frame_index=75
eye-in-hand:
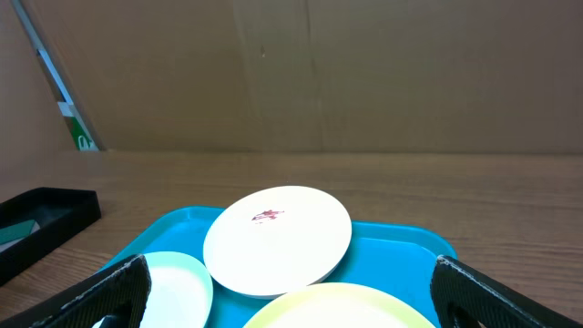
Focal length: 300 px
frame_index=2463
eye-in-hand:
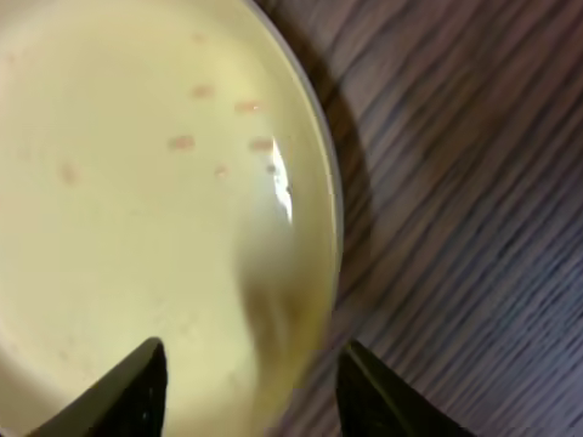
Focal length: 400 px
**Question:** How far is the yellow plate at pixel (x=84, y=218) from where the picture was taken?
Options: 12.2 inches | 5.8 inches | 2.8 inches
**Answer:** 5.8 inches

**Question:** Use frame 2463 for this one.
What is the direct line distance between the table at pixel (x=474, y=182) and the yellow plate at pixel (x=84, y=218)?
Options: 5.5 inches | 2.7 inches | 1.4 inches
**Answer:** 5.5 inches

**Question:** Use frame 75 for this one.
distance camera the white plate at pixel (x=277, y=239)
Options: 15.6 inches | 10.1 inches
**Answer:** 15.6 inches

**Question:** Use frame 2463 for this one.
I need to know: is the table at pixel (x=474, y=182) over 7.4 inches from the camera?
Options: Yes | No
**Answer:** No

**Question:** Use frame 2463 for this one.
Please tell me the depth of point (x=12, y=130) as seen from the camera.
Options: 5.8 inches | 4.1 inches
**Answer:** 5.8 inches

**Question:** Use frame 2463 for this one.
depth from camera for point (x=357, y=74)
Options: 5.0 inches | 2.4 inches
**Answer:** 5.0 inches

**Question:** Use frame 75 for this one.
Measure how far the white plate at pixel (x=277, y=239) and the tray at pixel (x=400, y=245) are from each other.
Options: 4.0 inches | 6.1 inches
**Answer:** 6.1 inches

